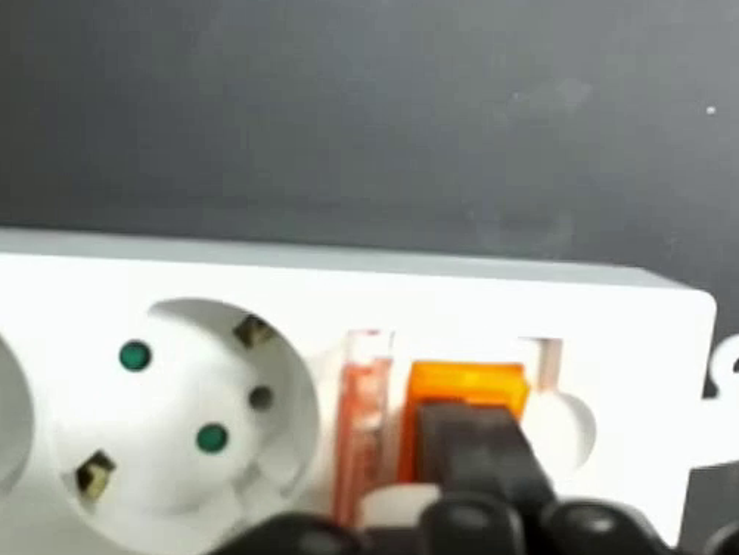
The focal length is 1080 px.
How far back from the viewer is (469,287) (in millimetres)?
169

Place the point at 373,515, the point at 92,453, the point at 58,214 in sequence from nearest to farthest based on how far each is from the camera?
the point at 373,515 → the point at 92,453 → the point at 58,214

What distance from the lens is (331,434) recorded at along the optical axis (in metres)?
0.17

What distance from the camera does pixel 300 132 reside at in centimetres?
19.4

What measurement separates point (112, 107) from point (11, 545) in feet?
0.25

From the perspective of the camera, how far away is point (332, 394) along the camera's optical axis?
166mm

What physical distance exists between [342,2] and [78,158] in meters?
0.05

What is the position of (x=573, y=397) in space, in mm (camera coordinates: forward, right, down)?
(175, 32, 19)

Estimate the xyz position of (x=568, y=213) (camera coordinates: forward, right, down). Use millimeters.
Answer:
(211, 37, -12)

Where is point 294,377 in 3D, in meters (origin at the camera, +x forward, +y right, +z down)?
(0.169, -0.012, 0.016)

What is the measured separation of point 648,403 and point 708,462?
0.137 feet

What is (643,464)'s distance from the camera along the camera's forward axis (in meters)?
0.18

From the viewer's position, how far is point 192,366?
167mm

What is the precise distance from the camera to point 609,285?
176 millimetres

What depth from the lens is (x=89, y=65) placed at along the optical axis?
182 mm

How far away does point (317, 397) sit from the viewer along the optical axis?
0.17 metres

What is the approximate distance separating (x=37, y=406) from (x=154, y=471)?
0.02 meters

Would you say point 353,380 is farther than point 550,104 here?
No

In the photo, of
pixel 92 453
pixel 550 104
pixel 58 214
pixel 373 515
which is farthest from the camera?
pixel 550 104

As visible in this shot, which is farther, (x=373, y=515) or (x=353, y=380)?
(x=353, y=380)

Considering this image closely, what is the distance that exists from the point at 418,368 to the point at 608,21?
8.1 centimetres

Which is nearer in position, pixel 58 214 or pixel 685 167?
pixel 58 214

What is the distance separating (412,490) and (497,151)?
8.0 centimetres
